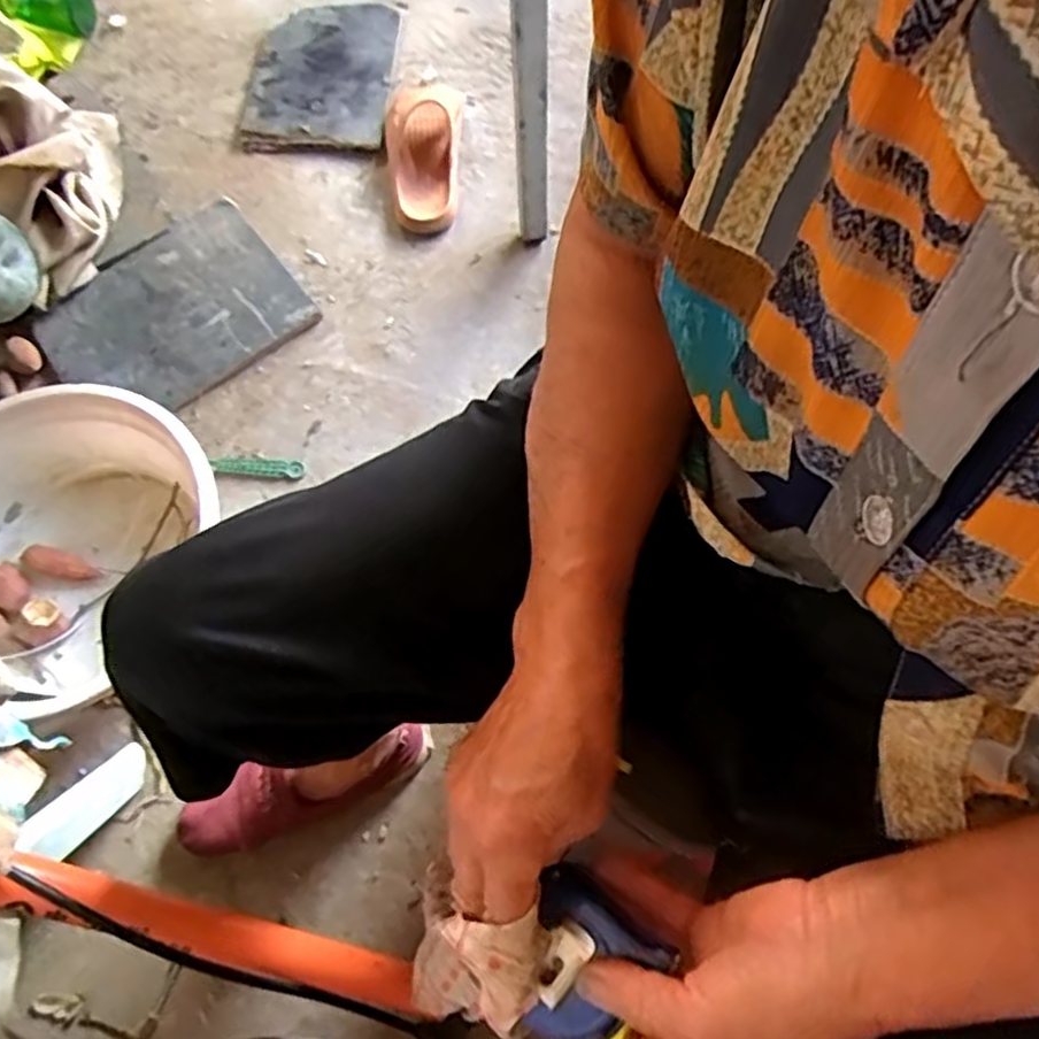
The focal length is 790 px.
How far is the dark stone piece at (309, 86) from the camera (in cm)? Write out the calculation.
Endpoints: (247, 81), (391, 81)
Actual size ≈ 20.2 cm
Size in the image = 391 − 247 = 144 px
Distance from the camera = focal length × actual size / size in the image = 790 × 20.2 / 144 = 110.8 cm
